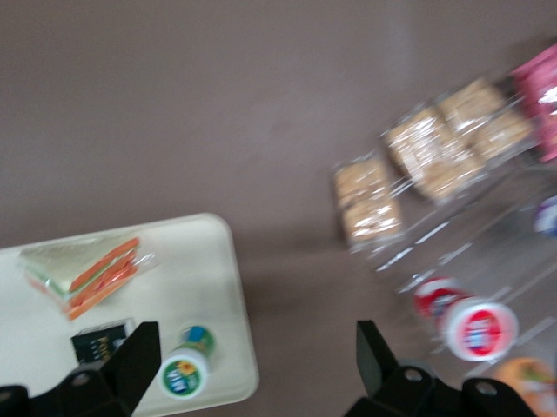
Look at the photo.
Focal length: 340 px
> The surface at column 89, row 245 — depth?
416 mm
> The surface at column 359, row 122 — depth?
440 mm
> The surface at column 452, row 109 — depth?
420 mm
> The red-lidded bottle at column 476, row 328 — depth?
294 mm
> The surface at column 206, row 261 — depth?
448 mm
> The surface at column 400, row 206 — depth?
454 mm
